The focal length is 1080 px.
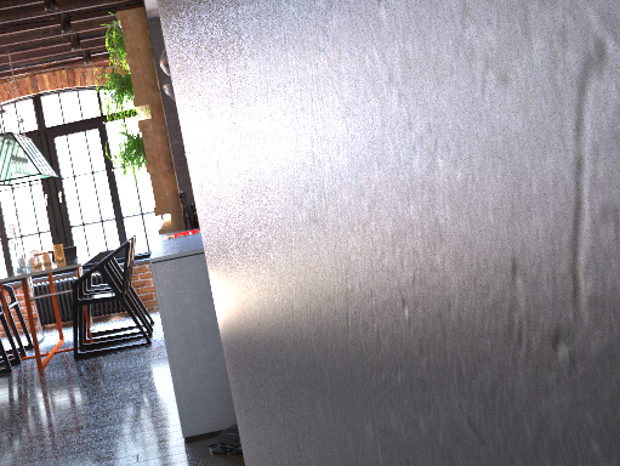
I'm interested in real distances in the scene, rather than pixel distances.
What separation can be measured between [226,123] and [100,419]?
5216 millimetres

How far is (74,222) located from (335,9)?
48.2 m

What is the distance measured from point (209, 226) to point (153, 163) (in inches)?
244

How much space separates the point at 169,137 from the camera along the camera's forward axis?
26.0ft

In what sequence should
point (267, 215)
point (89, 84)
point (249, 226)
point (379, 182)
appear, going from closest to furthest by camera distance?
point (379, 182) < point (267, 215) < point (249, 226) < point (89, 84)

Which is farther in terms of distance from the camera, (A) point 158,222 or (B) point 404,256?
(A) point 158,222

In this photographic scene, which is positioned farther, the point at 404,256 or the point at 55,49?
the point at 55,49

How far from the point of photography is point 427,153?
20cm

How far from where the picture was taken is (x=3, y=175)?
8.41 metres

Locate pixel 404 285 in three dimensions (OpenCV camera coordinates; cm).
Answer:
(2, 1, 25)

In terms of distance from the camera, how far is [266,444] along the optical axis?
121cm

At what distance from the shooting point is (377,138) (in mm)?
246

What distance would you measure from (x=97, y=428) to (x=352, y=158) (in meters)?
5.48

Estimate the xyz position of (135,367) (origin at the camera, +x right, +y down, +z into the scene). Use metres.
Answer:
(-1.20, 0.92, 7.38)

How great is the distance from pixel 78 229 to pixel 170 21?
153 feet

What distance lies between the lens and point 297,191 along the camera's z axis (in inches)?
16.7

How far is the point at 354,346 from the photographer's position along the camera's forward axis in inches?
13.9

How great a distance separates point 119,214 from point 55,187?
0.77 m

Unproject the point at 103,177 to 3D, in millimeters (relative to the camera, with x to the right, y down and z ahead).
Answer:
(-9219, -2458, 47615)

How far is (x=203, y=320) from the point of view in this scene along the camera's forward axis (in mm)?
4925

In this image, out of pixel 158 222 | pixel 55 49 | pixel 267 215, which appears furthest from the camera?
pixel 158 222

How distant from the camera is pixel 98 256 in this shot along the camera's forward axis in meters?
11.2

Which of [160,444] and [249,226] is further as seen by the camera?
[160,444]
